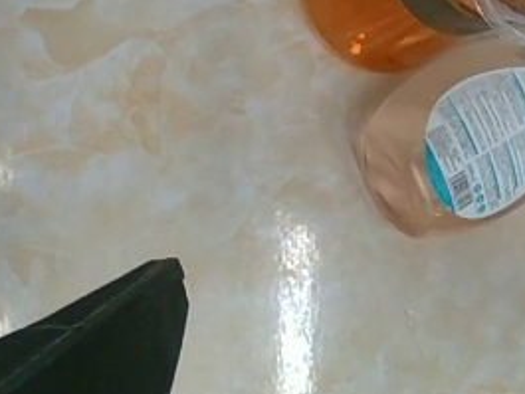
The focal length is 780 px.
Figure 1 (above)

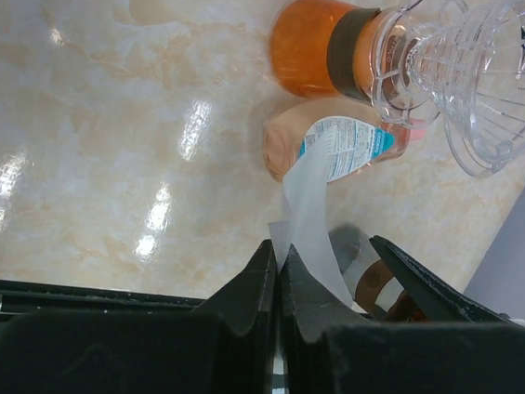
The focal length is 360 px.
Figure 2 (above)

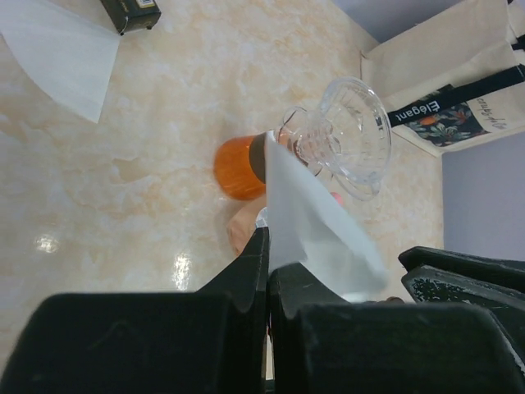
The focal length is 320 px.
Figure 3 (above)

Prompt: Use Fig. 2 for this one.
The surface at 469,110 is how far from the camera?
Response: 18.4cm.

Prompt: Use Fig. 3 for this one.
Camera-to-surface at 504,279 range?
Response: 15.6cm.

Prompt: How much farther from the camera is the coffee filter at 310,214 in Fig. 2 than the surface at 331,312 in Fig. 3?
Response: 12.8cm.

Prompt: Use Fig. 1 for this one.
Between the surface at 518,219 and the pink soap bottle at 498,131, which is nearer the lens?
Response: The pink soap bottle at 498,131.

